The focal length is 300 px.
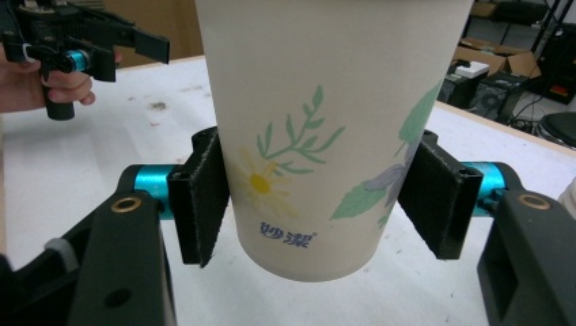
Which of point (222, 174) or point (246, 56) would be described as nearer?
point (246, 56)

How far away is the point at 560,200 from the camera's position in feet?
0.484

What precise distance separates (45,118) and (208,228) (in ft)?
1.330

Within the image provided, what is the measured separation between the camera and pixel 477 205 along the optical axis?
80 mm

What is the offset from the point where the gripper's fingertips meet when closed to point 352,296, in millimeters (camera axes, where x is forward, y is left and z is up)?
(76, -33, -80)

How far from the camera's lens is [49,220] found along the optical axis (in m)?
0.232

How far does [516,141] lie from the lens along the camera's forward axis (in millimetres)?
361

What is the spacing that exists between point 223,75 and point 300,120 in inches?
0.84

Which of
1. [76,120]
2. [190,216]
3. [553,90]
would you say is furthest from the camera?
[553,90]

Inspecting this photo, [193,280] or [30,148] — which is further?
[30,148]

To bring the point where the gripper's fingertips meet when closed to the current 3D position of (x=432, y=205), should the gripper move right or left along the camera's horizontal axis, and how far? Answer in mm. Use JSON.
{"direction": "right", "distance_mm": 32}

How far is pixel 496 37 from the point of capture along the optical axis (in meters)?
2.828

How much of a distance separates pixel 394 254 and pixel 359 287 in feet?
0.136

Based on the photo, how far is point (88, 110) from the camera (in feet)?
1.277

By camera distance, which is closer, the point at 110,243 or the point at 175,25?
the point at 110,243

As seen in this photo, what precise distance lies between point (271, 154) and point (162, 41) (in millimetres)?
276

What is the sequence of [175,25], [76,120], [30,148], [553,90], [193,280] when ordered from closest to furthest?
[193,280] < [30,148] < [76,120] < [175,25] < [553,90]

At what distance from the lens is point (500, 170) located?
8.0 cm

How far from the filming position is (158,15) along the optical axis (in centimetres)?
161.9

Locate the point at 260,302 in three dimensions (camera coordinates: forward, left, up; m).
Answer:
(0.184, 0.017, -0.087)

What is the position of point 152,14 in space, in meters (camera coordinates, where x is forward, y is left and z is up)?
(1.607, 0.741, 0.813)

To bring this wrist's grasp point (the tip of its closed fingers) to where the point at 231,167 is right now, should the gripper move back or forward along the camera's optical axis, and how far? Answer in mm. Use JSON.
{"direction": "back", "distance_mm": 25}

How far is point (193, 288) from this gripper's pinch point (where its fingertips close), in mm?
128

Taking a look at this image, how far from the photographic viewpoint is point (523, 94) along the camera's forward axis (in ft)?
7.475

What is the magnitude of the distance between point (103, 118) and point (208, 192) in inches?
14.32

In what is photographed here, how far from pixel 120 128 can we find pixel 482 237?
391 millimetres

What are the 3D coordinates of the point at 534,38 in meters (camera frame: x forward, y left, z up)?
(2.489, -2.093, 1.051)
